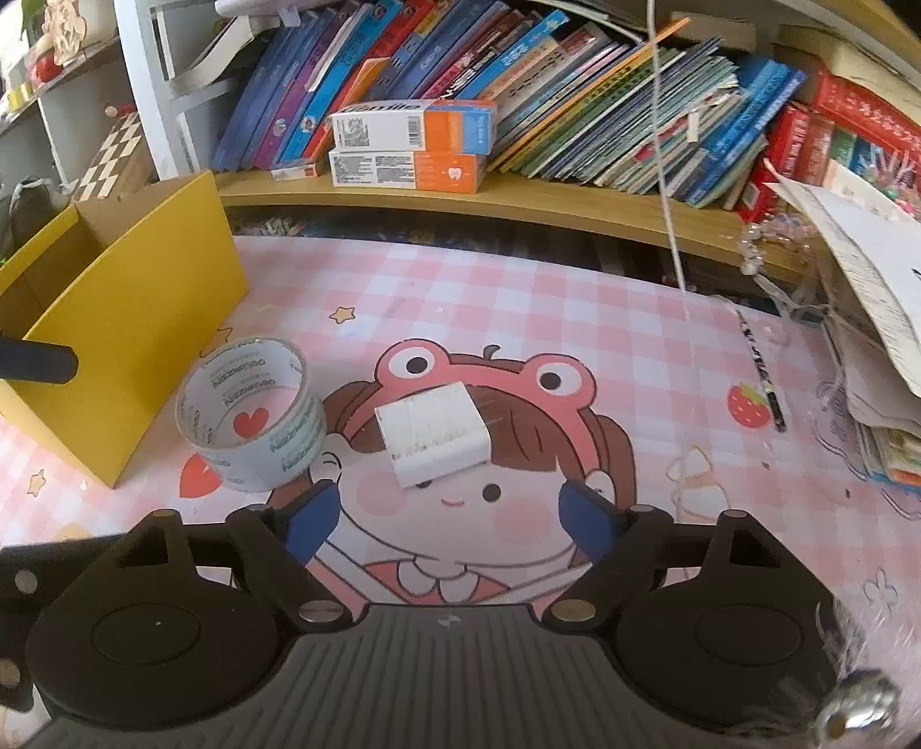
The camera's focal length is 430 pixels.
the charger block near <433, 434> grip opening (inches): 2
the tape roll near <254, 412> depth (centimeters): 26
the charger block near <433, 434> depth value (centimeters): 21
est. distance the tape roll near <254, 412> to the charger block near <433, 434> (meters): 0.13
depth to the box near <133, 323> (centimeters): 22
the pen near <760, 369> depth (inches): 10
